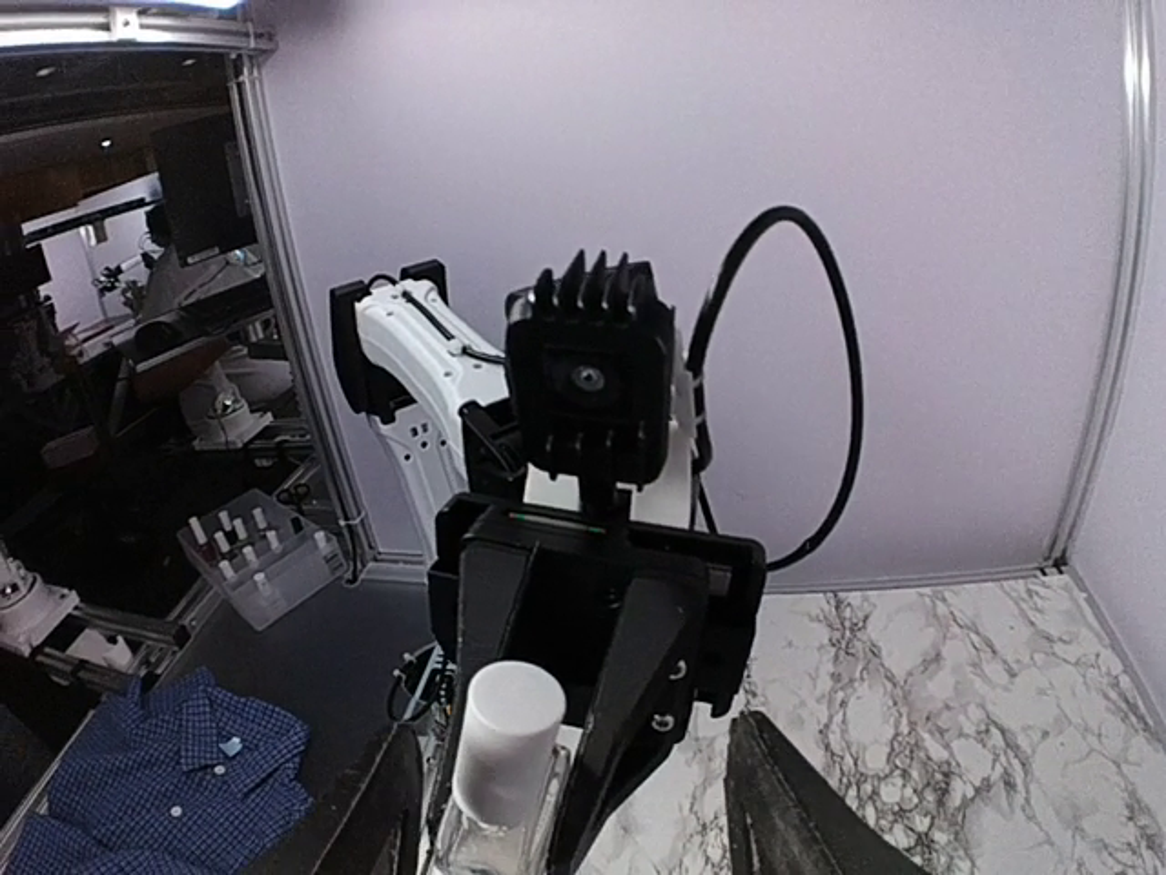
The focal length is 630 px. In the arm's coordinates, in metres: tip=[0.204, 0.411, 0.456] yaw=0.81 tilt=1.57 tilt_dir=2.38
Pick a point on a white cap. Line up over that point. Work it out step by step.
White cap: pixel (516, 706)
Spot straight below the gripper: (573, 750)
Error right in the picture ≈ -0.009 m
Error up in the picture ≈ 0.002 m
Picture right, in the arm's axes = (cos(yaw), sin(yaw)) = (cos(0.81), sin(0.81)) = (0.689, 0.724)
Picture up, in the arm's axes = (-sin(yaw), cos(yaw)) = (-0.724, 0.689)
Move = error right × picture right + error up × picture up = -0.009 × (0.689, 0.724) + 0.002 × (-0.724, 0.689) = (-0.008, -0.005) m
New position = tip + move = (0.204, 0.411) + (-0.008, -0.005) = (0.196, 0.406) m
Length of the move = √((-0.008)² + (-0.005)²) = 0.009 m
Lined up before the move (within 0.02 m)? 0.009 < 0.02, so yes
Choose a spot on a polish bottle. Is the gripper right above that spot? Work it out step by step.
Polish bottle: pixel (512, 766)
Spot straight below the gripper: (573, 750)
Error right in the picture ≈ -0.010 m
Error up in the picture ≈ -0.004 m
Picture right, in the arm's axes = (cos(yaw), sin(yaw)) = (cos(0.81), sin(0.81)) = (0.689, 0.724)
Picture up, in the arm's axes = (-sin(yaw), cos(yaw)) = (-0.724, 0.689)
Move = error right × picture right + error up × picture up = -0.010 × (0.689, 0.724) + (-0.004) × (-0.724, 0.689) = (-0.004, -0.010) m
New position = tip + move = (0.204, 0.411) + (-0.004, -0.010) = (0.200, 0.401) m
Length of the move = √((-0.004)² + (-0.010)²) = 0.011 m
Lined up (within 0.02 m)? 0.011 < 0.02, so yes
